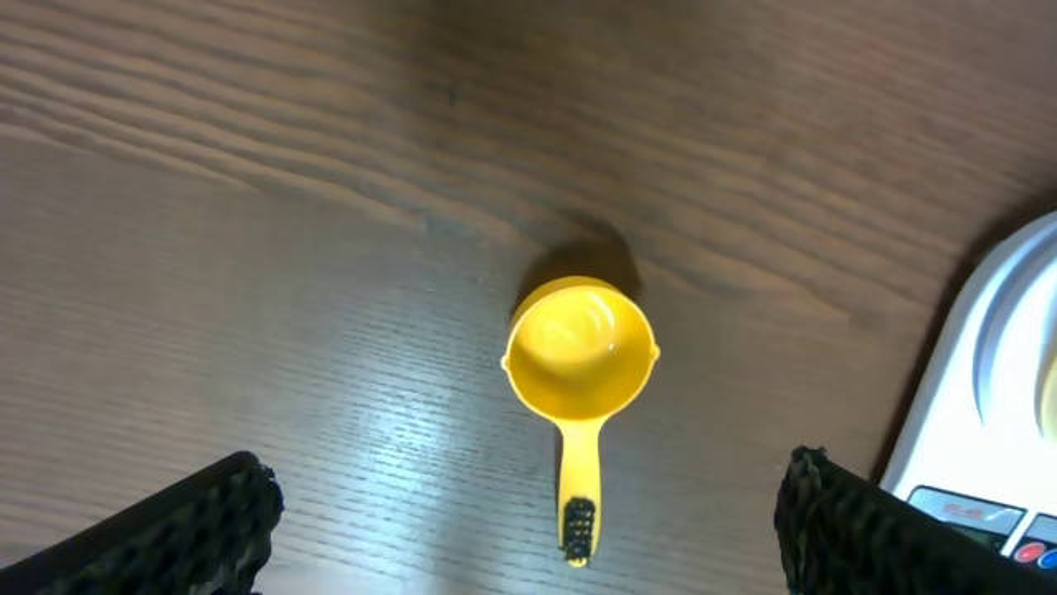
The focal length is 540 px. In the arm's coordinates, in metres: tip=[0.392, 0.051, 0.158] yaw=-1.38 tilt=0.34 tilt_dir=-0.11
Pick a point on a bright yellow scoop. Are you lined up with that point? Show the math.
Bright yellow scoop: at (582, 349)
Going straight down, the gripper lands at: (494, 324)
Offset right in the picture: about 0.041 m
Offset up in the picture: about -0.012 m
Picture right, in the arm's axes = (cos(yaw), sin(yaw)) = (cos(-1.38), sin(-1.38)) = (0.190, -0.982)
Picture up, in the arm's axes = (-sin(yaw), cos(yaw)) = (0.982, 0.190)
Move = offset right * picture right + offset up * picture up = 0.041 * (0.190, -0.982) + (-0.012) * (0.982, 0.190) = (-0.004, -0.043) m
New position = tip + move = (0.392, 0.051) + (-0.004, -0.043) = (0.388, 0.008) m
Length of the move = sqrt((-0.004)^2 + (-0.043)^2) = 0.043 m
Lined up (within 0.02 m)? 0.043 >= 0.02, so no
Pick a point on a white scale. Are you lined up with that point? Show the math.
White scale: at (970, 470)
Going straight down, the gripper lands at: (494, 324)
Offset right in the picture: about 0.240 m
Offset up in the picture: about -0.074 m
Picture right, in the arm's axes = (cos(yaw), sin(yaw)) = (cos(-1.38), sin(-1.38)) = (0.190, -0.982)
Picture up, in the arm's axes = (-sin(yaw), cos(yaw)) = (0.982, 0.190)
Move = offset right * picture right + offset up * picture up = 0.240 * (0.190, -0.982) + (-0.074) * (0.982, 0.190) = (-0.027, -0.250) m
New position = tip + move = (0.392, 0.051) + (-0.027, -0.250) = (0.365, -0.199) m
Length of the move = sqrt((-0.027)^2 + (-0.250)^2) = 0.251 m
Lined up (within 0.02 m)? 0.251 >= 0.02, so no
